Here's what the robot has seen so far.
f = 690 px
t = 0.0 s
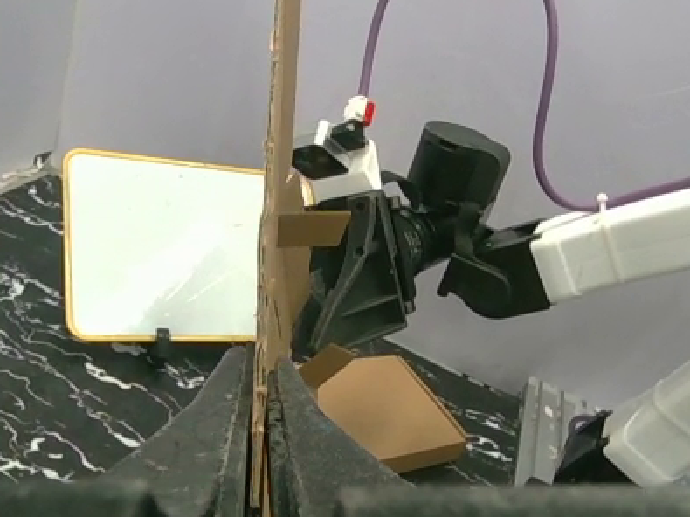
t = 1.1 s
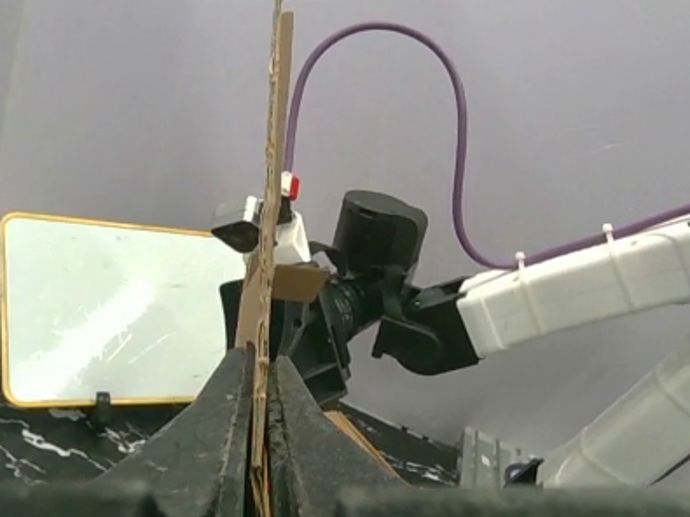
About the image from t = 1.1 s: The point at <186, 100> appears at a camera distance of 851mm.
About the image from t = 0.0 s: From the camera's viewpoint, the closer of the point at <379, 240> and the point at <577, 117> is the point at <379, 240>.
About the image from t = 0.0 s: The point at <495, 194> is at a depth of 546mm.
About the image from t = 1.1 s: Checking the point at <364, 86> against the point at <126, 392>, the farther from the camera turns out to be the point at <364, 86>.
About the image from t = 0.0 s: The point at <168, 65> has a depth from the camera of 891mm.
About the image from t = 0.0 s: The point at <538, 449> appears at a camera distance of 791mm.
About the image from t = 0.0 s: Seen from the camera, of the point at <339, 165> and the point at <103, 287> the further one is the point at <103, 287>.
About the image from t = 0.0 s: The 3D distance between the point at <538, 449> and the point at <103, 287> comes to 511mm.
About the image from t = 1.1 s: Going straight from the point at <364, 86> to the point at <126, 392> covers 430mm.
